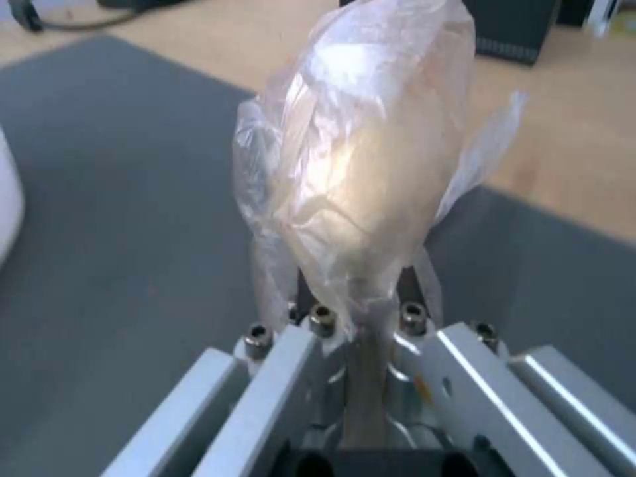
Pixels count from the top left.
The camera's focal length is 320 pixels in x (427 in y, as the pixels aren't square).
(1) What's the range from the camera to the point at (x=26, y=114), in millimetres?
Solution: ~245 mm
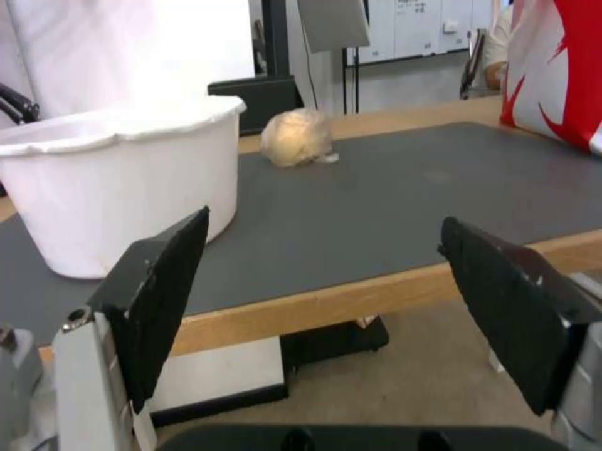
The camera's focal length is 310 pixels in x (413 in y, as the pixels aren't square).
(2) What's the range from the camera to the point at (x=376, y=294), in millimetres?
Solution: ~253 mm
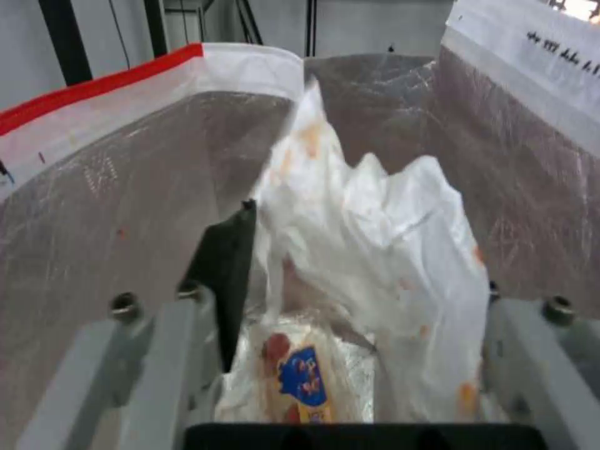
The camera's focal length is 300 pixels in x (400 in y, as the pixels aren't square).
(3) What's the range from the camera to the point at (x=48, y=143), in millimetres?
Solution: ~193 mm
